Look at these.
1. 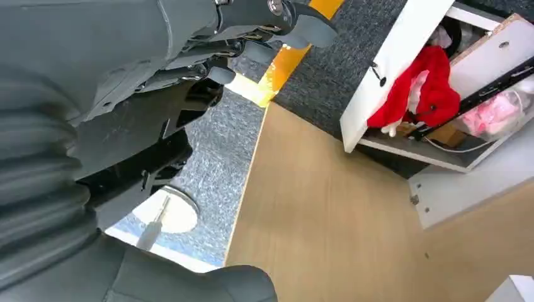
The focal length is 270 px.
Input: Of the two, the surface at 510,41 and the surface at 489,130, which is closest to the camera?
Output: the surface at 510,41
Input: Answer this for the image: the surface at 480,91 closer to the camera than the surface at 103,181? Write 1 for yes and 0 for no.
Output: 0
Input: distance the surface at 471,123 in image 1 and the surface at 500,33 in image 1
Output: 22.6 cm
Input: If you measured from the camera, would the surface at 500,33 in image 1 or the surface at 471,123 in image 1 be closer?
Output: the surface at 500,33 in image 1
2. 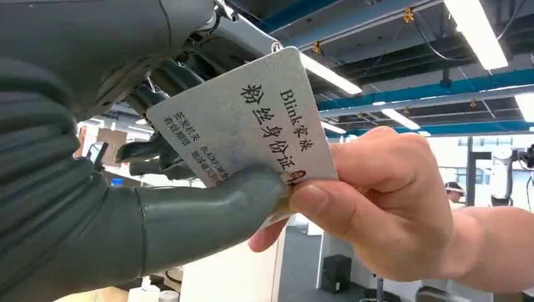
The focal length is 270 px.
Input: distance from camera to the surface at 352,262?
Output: 262.8 cm
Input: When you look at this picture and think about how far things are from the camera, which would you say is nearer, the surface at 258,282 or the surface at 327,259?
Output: the surface at 258,282
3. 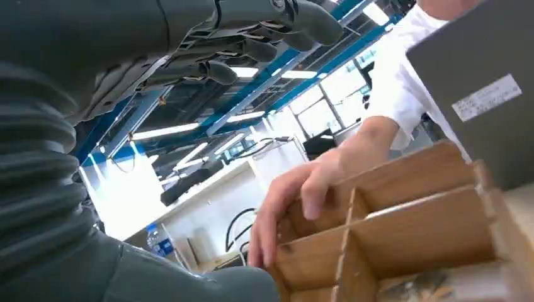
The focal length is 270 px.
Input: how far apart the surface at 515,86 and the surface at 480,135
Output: 6.8 cm
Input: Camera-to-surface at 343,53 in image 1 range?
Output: 70.3 cm
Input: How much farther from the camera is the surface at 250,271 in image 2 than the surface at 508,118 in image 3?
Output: 14.4 cm
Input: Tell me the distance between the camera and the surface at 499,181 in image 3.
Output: 37.7 cm
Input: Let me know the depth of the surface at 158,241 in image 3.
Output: 85.5 cm
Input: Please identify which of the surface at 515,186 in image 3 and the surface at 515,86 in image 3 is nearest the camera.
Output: the surface at 515,86 in image 3
